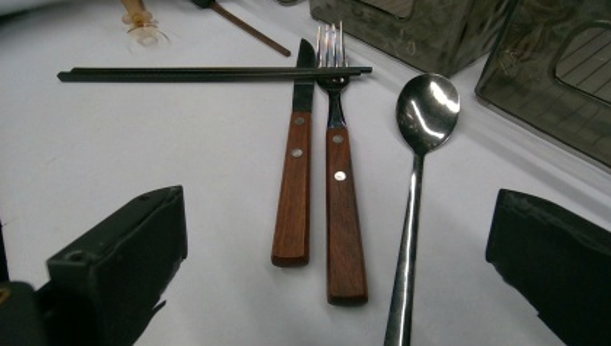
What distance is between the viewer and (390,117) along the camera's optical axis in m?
0.198

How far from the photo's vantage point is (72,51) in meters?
0.286

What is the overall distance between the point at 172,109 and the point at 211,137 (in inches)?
1.79

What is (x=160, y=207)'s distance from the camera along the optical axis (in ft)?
0.238

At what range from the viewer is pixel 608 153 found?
15.9cm

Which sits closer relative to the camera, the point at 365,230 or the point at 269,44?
the point at 365,230

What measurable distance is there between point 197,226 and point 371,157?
0.100m

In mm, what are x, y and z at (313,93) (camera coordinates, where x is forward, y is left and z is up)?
(211, -5, 53)

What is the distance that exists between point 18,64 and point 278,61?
23.6 cm

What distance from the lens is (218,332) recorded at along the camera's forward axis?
0.126 m

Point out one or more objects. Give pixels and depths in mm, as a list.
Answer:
- spoon [424,114]: 181 mm

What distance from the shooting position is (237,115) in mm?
210

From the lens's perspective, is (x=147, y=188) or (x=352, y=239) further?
(x=147, y=188)

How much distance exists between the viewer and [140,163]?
0.619 feet

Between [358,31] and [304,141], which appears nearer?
[304,141]

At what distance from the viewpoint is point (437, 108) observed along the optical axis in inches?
7.11

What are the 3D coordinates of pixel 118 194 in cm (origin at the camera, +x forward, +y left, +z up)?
(17.5, 10.4, -1.2)

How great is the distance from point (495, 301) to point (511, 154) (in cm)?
8.6
